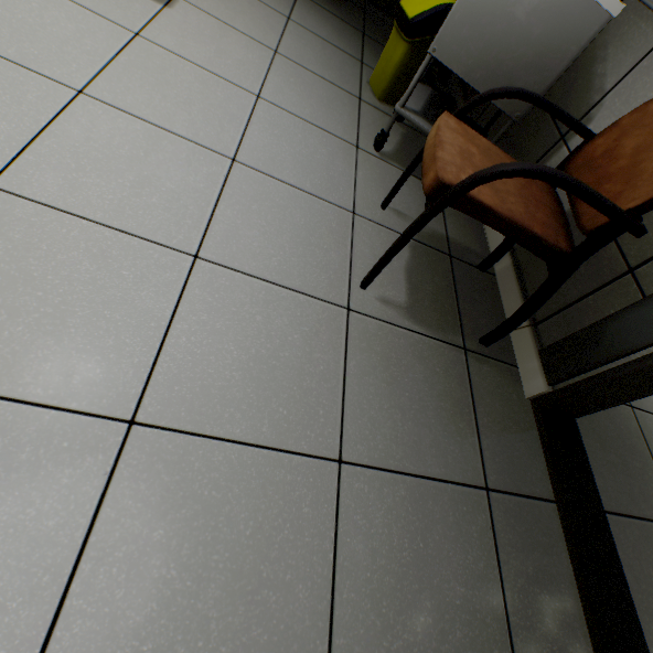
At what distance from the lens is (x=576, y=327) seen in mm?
1266

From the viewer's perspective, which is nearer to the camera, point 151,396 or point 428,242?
point 151,396

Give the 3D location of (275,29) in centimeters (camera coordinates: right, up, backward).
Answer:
(-28, 166, -203)

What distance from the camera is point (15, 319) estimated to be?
0.77 meters

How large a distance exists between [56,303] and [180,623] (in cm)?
72

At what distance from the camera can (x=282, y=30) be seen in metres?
2.07

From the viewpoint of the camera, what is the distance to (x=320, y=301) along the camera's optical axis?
116 cm

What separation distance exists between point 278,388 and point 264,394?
4 centimetres

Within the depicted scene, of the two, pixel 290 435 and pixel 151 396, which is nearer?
pixel 151 396

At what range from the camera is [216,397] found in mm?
864

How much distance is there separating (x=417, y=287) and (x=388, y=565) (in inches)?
37.6

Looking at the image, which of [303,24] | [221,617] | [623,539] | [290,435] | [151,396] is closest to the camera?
[221,617]

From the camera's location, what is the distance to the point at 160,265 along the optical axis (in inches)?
38.8

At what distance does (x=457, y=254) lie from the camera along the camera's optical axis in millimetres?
1658

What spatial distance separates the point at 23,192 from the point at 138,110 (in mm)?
530

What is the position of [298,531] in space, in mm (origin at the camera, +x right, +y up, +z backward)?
(-63, -465, -788)

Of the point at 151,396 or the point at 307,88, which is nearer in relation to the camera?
the point at 151,396

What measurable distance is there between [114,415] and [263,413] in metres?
0.32

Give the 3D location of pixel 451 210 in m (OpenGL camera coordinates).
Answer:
(0.66, 0.60, -1.85)

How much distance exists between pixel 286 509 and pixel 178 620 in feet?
0.89

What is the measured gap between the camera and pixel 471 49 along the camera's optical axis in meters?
1.39

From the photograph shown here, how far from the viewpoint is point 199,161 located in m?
1.25

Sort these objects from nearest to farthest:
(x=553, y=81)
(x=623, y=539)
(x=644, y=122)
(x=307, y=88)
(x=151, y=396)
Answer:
(x=151, y=396), (x=644, y=122), (x=623, y=539), (x=553, y=81), (x=307, y=88)
